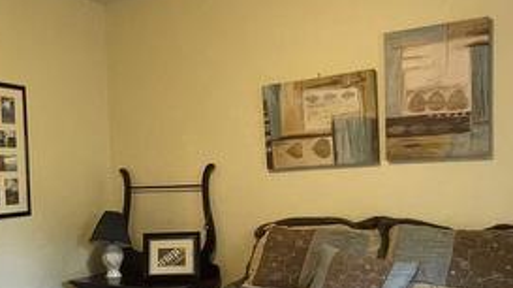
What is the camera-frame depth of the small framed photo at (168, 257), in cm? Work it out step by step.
Opposite edges: (143, 248), (201, 248)
True size parallel to the image plane ~ 32.7 cm
Size in pixels = 201 - 143 = 58 px
Focal length ~ 560 px
Depth = focal length * true size / size in pixels = 560 * 32.7 / 58 = 315.7 cm
